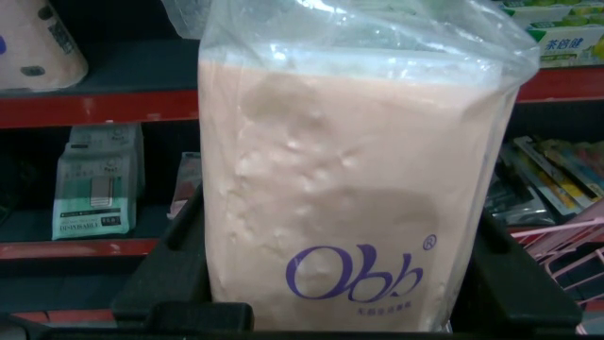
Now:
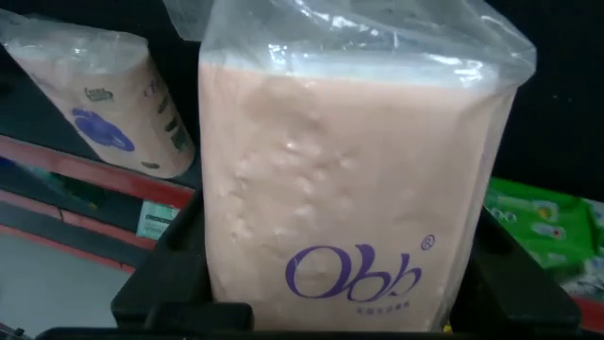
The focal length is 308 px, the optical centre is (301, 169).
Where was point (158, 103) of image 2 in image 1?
out of view
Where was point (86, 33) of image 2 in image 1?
out of view
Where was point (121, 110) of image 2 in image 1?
out of view
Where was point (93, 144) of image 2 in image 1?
out of view
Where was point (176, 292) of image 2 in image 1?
on the gripper
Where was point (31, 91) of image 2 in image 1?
out of view
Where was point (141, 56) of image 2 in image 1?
out of view
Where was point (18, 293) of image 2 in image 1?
out of view
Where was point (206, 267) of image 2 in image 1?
on the gripper
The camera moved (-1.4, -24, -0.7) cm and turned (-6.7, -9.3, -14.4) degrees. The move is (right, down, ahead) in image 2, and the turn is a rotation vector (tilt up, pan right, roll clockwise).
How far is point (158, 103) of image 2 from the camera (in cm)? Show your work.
Same point in image 1: out of view, so can't triangulate
Depth ≈ 36.8 cm
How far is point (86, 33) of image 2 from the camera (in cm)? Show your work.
Same point in image 1: out of view, so can't triangulate
Depth ≈ 31.4 cm
